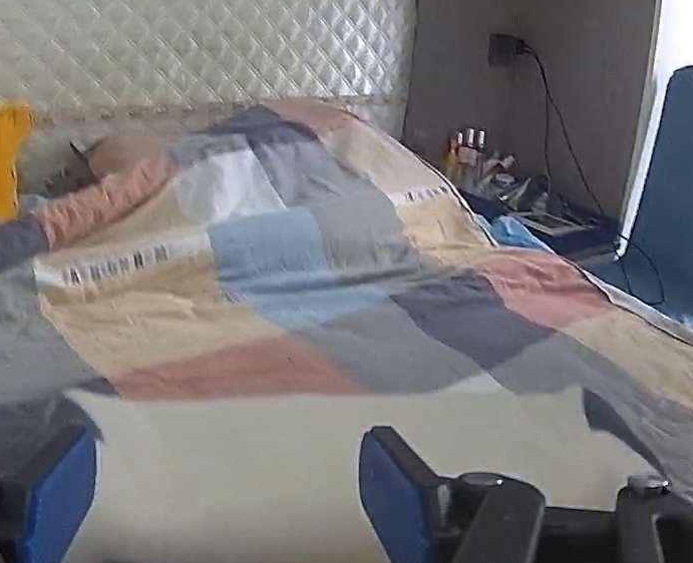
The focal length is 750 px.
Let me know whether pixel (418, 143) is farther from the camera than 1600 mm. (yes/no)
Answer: yes
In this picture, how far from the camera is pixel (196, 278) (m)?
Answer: 1.052 m
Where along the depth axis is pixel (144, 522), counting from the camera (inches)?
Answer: 21.3 in
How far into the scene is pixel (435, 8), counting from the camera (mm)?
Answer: 1890 mm
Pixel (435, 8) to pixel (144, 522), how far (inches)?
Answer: 65.6 in
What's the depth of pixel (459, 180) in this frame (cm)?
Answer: 199.9 cm
